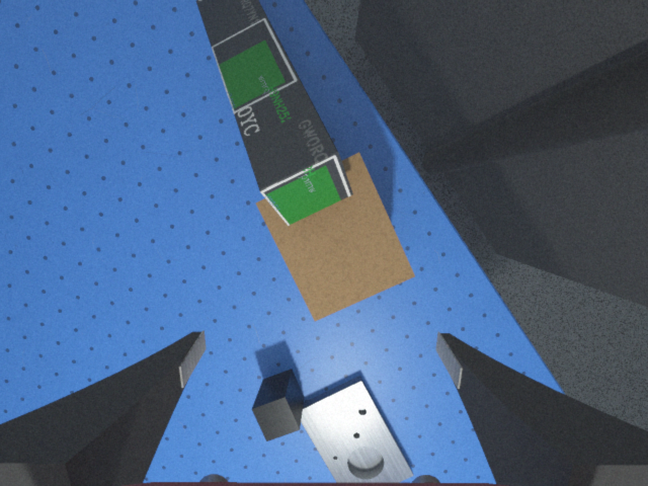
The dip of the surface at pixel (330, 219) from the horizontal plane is 0 deg.
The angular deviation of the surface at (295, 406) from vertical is 1 deg.
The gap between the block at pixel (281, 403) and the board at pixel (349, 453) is 0.2 inches.
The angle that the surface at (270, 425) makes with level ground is 0 deg.
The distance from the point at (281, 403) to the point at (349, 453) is 4.2 inches.
